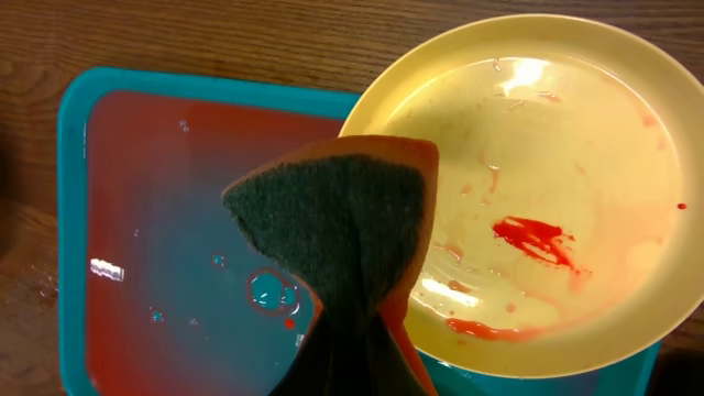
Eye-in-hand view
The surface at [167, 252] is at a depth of 28.0 centimeters.
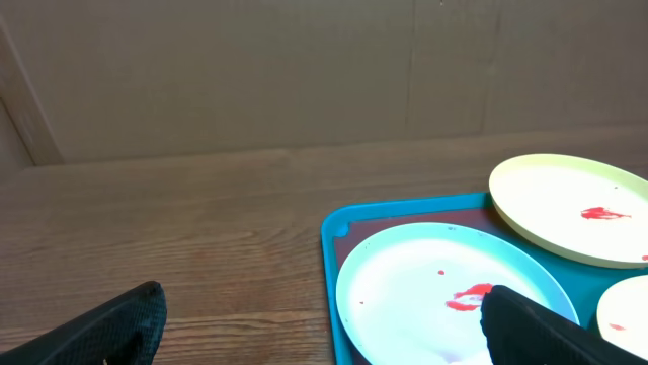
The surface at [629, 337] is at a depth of 24.8 centimeters.
